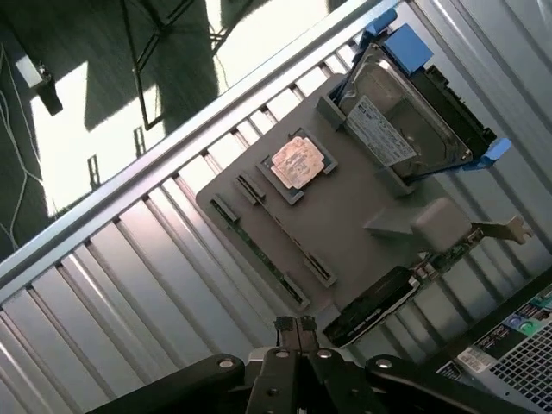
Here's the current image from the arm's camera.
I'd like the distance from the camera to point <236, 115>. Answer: Close to 36.7cm.
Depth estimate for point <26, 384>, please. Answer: 36.5cm from the camera.
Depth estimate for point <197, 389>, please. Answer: Somewhere near 8.6cm.
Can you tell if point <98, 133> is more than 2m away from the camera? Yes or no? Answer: No
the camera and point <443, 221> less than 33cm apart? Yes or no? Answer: Yes
